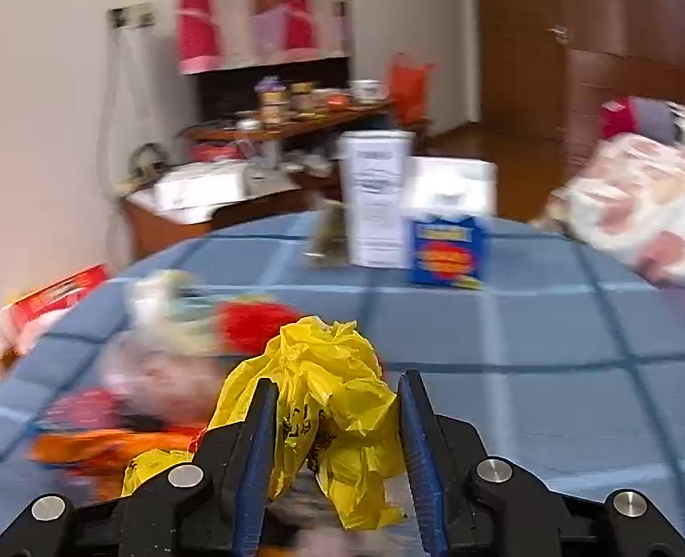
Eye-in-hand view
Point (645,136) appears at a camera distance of 4 ft.
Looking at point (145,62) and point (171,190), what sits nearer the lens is point (171,190).
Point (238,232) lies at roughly 2 ft from the camera.
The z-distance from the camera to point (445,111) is 11 ft.
